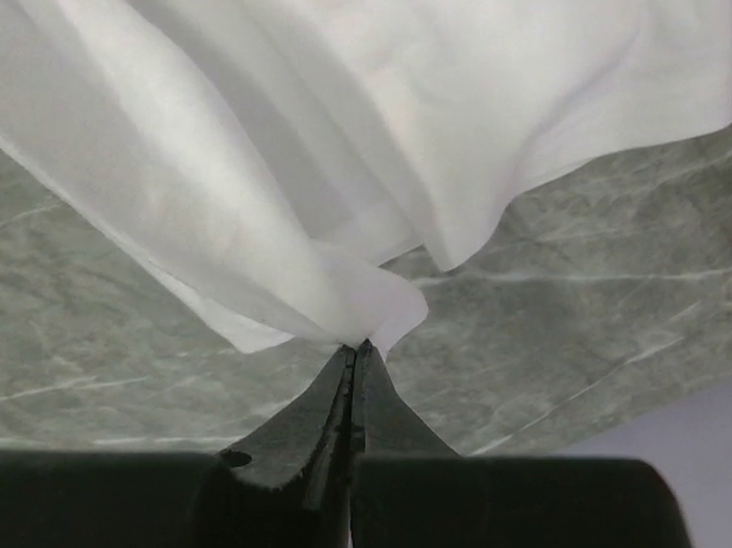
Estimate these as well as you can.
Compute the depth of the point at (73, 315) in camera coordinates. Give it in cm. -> 23 centimeters.
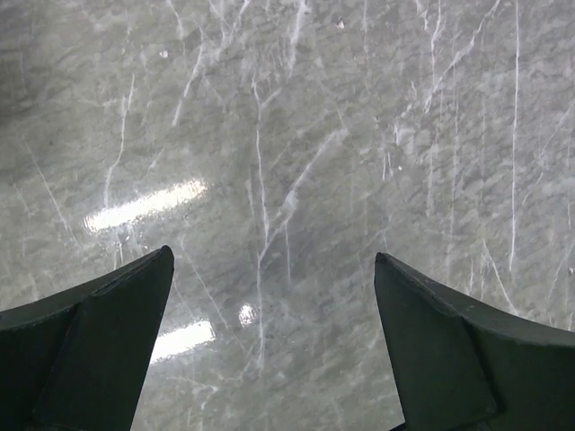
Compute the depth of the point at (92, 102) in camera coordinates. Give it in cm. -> 31 centimeters.
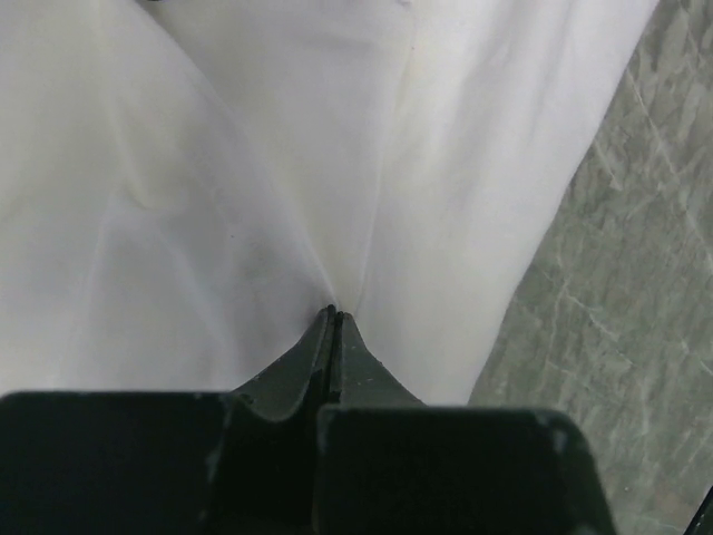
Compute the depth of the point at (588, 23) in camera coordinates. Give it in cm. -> 16 centimeters.
